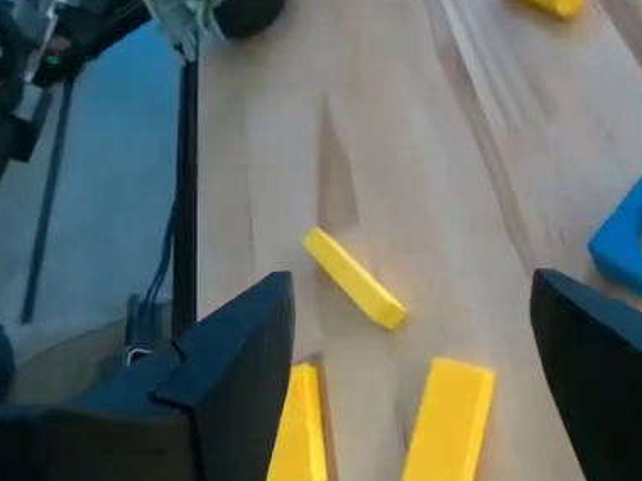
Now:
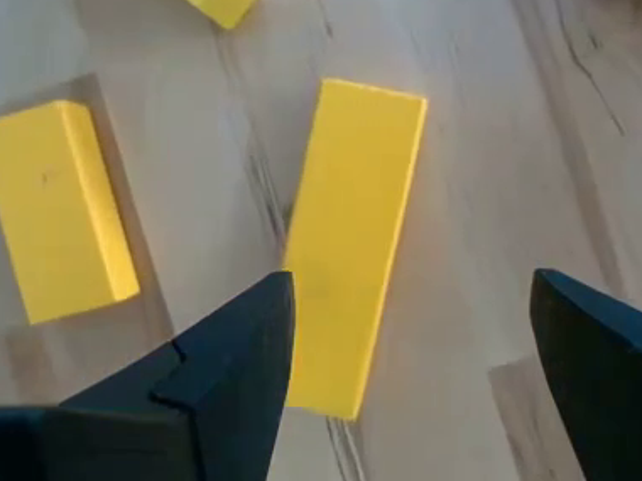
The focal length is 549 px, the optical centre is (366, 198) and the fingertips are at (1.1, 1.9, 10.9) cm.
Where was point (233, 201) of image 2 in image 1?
[384, 435]
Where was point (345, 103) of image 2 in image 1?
[445, 371]
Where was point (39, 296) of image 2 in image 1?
[276, 474]
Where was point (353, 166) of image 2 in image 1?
[447, 408]
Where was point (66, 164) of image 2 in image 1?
[302, 398]
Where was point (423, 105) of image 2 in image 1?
[490, 375]
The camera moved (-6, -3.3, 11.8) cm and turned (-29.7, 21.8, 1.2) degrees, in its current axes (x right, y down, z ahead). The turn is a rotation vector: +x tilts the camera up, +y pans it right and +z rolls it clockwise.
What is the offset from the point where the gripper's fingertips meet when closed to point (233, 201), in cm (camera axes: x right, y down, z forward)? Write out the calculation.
Match in image 1: (384, 435)
Lens distortion: small
With the camera's turn undone = (384, 435) rotated by (29.7, -21.8, -1.2) degrees = (171, 140)
Disparity in x = 171 − 233 = -62 px
Pixels from centre = 171 − 366 = -195 px
Depth = (focal length × move right − pixels from centre × move ahead) / disparity = (549 × (-6) − (-195) × 11.8) / (-62) = (-3294 − (-2301)) / (-62) = -993 / (-62) = 16.0 cm
Right of the camera = (x − centre x) × depth / focal length = (233 − 366) × 16.0 / 549 = -3.9 cm
Down from the camera = (y − centre y) × depth / focal length = (201 − 198) × 16.0 / 549 = 0.1 cm
Offset = (right, down, depth) − fingertips = (-3.9, 0.1, 16.0) − (1.1, 1.9, 10.9) = (-5.0, -1.8, 5.1) cm
Between the fingers? no
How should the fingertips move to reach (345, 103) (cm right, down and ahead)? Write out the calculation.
Match in image 1: (445, 371)
Lens distortion: small
With the camera's turn undone = (445, 371) rotated by (29.7, -21.8, -1.2) degrees = (229, 77)
Disparity in x = 229 − 345 = -116 px
Pixels from centre = 229 − 366 = -137 px
Depth = (focal length × move right − pixels from centre × move ahead) / disparity = (549 × (-6) − (-137) × 11.8) / (-116) = (-3294 − (-1616.6)) / (-116) = -1677.4 / (-116) = 14.5 cm
Right of the camera = (x − centre x) × depth / focal length = (345 − 366) × 14.5 / 549 = -0.6 cm
Down from the camera = (y − centre y) × depth / focal length = (103 − 198) × 14.5 / 549 = -2.5 cm
Offset = (right, down, depth) − fingertips = (-0.6, -2.5, 14.5) − (1.1, 1.9, 10.9) = (-1.7, -4.4, 3.6) cm
Between the fingers? no
